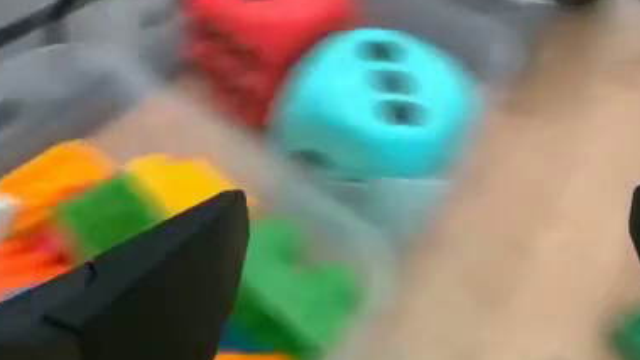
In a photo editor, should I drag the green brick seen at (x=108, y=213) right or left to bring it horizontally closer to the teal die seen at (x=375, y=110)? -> right
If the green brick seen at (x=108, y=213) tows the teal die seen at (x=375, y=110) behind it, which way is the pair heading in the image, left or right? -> left
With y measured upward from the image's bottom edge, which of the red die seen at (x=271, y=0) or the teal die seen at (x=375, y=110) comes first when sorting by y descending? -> the red die
